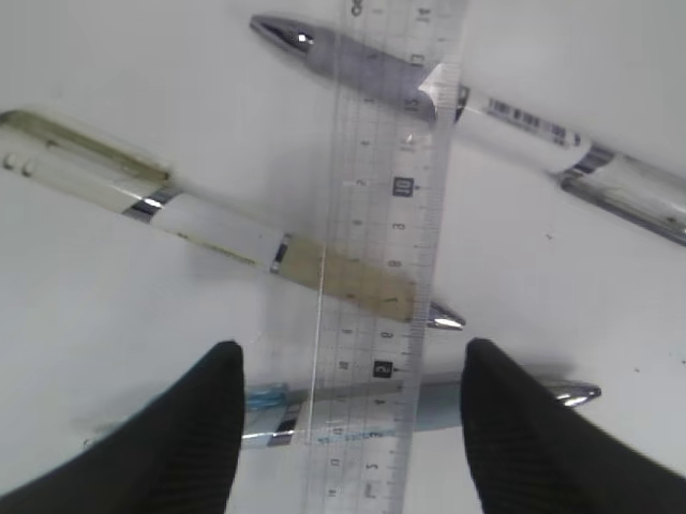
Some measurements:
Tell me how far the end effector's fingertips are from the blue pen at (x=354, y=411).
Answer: 30 millimeters
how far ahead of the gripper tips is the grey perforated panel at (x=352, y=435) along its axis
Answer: I don't see the grey perforated panel anywhere in the frame.
